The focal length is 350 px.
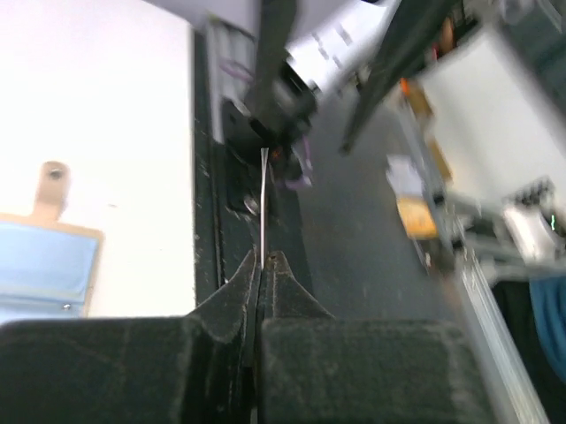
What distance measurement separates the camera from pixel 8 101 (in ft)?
1.160

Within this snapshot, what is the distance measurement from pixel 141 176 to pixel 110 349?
1.312ft

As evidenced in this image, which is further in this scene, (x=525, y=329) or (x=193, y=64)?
(x=525, y=329)

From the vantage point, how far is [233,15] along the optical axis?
24.50 inches

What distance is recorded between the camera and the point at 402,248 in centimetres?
61.5

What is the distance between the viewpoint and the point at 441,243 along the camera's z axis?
0.681 metres

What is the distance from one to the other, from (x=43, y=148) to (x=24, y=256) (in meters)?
0.121

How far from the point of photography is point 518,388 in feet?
1.958

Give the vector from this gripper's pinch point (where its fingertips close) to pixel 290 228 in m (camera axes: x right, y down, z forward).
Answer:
(0.014, -0.002, 0.337)

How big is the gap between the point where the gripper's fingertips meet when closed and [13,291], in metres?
0.252

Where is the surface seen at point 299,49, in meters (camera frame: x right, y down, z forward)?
(0.016, -0.187, 0.385)

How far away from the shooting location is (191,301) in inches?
14.08

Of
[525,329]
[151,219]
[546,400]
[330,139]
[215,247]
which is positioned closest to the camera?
[151,219]

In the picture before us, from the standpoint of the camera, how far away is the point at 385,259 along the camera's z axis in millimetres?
573

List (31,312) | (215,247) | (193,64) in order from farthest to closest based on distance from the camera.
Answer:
(193,64), (215,247), (31,312)

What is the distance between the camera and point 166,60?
516mm

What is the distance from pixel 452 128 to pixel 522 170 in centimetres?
56.5

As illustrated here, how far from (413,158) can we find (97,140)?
2.186 feet

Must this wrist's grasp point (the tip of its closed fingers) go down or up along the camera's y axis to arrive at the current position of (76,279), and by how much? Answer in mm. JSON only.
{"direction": "down", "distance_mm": 38}

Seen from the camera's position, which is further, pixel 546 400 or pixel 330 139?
pixel 546 400

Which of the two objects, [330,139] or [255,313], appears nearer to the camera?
[255,313]

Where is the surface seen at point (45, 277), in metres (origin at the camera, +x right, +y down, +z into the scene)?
(-0.205, 0.053, 0.292)

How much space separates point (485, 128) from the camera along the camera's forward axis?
7.227 ft

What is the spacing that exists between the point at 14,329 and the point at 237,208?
41.6 centimetres

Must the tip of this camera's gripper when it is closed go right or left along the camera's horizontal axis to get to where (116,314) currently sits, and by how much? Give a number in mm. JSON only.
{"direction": "left", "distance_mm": 148}

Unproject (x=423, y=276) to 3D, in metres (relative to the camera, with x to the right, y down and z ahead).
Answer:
(0.243, 0.107, 0.607)

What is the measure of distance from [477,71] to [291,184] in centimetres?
237.9
